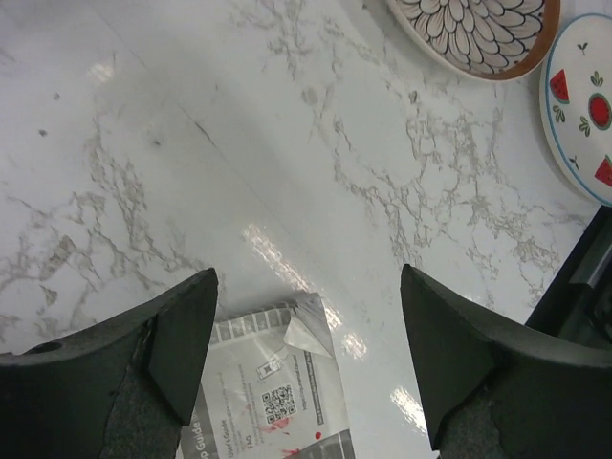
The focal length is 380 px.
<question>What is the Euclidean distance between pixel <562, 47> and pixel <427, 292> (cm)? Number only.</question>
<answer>40.9</answer>
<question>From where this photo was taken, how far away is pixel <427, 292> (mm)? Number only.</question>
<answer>114</answer>
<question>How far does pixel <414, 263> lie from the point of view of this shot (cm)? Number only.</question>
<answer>30.3</answer>
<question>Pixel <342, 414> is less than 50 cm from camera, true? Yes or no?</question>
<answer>Yes</answer>
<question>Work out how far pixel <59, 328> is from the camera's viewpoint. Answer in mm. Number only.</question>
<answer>207</answer>
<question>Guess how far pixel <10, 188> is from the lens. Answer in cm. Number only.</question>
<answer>20.3</answer>
